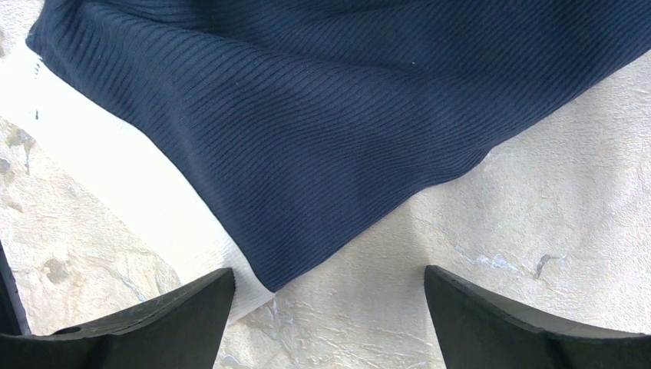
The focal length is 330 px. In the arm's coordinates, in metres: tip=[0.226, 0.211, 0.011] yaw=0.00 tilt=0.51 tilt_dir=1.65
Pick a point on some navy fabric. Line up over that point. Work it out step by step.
Navy fabric: pixel (322, 105)
Spot straight below the gripper: (327, 262)
Error right in the picture ≈ 0.000 m
Error up in the picture ≈ 0.070 m
Picture right, in the arm's axes = (cos(yaw), sin(yaw)) = (cos(0.00), sin(0.00)) = (1.000, 0.000)
Picture up, in the arm's axes = (-sin(yaw), cos(yaw)) = (0.000, 1.000)
Move = error right · picture right + error up · picture up = 0.000 · (1.000, 0.000) + 0.070 · (0.000, 1.000) = (0.000, 0.070) m
New position = tip + move = (0.226, 0.211) + (0.000, 0.070) = (0.226, 0.281) m
Distance to move = √(0.000² + 0.070²) = 0.070 m
Lined up to begin with (within 0.02 m)? 0.070 ≥ 0.02, so no
